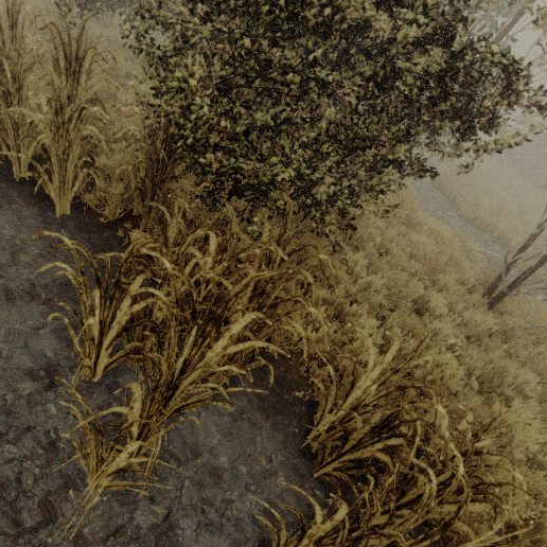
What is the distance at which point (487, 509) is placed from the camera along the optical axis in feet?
7.43

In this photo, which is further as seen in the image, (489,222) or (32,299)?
(489,222)

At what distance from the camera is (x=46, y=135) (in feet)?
10.6

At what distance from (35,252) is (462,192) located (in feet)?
46.2

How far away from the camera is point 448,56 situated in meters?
3.17

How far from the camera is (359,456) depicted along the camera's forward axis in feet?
9.15

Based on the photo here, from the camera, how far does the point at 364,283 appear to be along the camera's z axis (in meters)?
5.39

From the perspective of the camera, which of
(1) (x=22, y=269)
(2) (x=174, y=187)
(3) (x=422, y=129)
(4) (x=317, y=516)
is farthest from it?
(2) (x=174, y=187)

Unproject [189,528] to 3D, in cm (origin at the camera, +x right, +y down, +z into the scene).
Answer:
(-66, 196, 259)

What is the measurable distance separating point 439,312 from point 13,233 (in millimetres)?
6011

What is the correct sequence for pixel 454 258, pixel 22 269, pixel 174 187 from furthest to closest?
pixel 454 258, pixel 174 187, pixel 22 269

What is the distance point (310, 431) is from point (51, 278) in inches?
126

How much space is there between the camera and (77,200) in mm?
4379

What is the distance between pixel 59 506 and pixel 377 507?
2.17 metres

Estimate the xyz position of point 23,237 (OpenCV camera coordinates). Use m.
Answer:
(-2.84, -0.40, 3.67)

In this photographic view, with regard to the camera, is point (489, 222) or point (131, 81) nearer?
point (131, 81)

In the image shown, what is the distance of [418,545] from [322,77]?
387 centimetres

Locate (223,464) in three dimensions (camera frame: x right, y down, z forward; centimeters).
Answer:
(-46, 170, 301)

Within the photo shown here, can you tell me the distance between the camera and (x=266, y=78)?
10.4 feet

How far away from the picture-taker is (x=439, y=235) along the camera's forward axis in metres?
8.48

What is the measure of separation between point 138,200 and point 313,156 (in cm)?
255

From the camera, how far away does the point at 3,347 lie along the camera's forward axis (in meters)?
2.85
